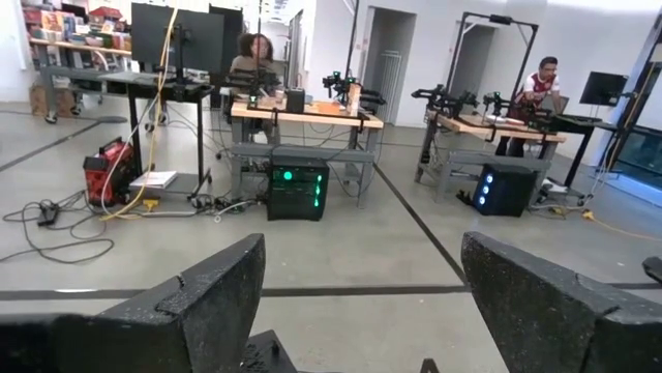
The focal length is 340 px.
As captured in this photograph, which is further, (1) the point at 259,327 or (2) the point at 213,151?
(2) the point at 213,151

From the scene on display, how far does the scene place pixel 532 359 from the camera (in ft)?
0.25

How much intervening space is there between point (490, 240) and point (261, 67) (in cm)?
287.2

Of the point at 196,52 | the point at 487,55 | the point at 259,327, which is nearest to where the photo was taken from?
the point at 259,327

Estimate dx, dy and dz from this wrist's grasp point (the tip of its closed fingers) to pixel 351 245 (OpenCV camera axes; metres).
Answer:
(0.115, 0.394, 2.398)

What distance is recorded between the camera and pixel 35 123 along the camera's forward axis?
4161mm

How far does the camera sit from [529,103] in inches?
132.49

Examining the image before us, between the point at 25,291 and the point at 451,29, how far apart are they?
592.1 cm

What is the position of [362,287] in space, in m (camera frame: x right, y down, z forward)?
(0.174, 0.606, 2.077)

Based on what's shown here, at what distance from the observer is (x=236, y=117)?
2565mm

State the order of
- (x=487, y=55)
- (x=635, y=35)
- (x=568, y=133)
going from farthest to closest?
(x=487, y=55), (x=635, y=35), (x=568, y=133)

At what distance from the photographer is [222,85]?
2.67 meters

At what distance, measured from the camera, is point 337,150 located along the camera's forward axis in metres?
2.82

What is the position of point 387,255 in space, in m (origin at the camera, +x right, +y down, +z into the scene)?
(0.384, 0.477, 2.435)

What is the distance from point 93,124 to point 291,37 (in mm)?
2931

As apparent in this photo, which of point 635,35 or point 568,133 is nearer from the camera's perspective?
point 568,133

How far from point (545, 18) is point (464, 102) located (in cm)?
258.2

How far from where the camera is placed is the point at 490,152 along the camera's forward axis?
3538mm

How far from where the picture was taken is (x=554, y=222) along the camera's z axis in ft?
10.85

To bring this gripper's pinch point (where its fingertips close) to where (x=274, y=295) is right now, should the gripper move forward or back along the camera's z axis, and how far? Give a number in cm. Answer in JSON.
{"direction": "forward", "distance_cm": 181.2}

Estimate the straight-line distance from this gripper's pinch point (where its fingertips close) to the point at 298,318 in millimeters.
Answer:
1817

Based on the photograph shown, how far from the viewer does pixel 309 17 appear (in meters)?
4.85

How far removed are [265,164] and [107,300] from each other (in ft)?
4.95

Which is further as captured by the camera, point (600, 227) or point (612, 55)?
point (612, 55)

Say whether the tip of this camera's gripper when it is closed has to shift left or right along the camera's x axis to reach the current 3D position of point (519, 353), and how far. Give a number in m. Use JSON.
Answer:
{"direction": "right", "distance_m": 0.034}

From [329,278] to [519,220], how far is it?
218.8cm

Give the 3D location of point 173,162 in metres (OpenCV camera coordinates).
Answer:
(-1.566, -0.266, 3.241)
